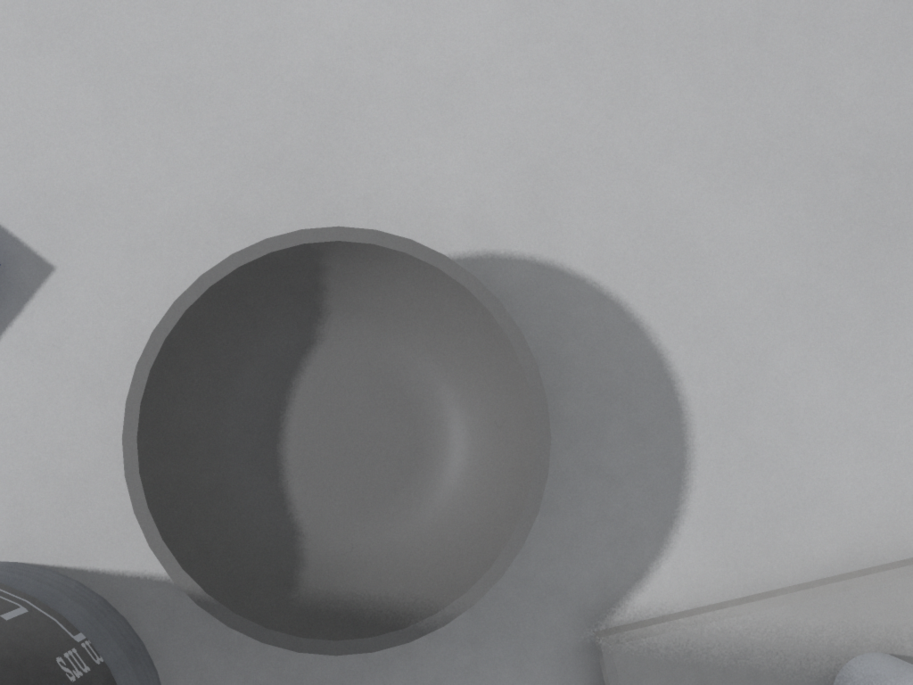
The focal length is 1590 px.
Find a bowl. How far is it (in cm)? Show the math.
Position in the image: (336, 441)
Opposite edges: (185, 592), (488, 289)
Size in pixels = sqrt((488 - 185)**2 + (592 - 289)**2) = 429 px
Physical size ~ 8.7 cm
Depth = focal length * physical size / size in pixels = 1590 * 8.7 / 429 = 32.2 cm
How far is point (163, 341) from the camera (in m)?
0.323
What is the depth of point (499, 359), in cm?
33.4
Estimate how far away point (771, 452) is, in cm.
35.4
